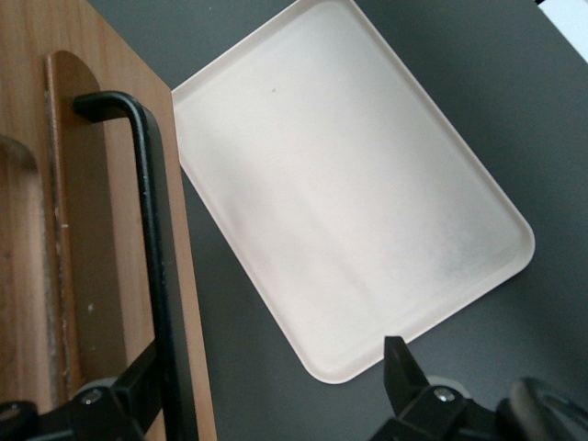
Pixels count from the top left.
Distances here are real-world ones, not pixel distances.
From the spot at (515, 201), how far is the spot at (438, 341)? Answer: About 167 millimetres.
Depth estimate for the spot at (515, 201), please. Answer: About 369 millimetres.
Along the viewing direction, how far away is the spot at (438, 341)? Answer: About 368 millimetres.
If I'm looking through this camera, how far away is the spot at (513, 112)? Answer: About 377 millimetres.
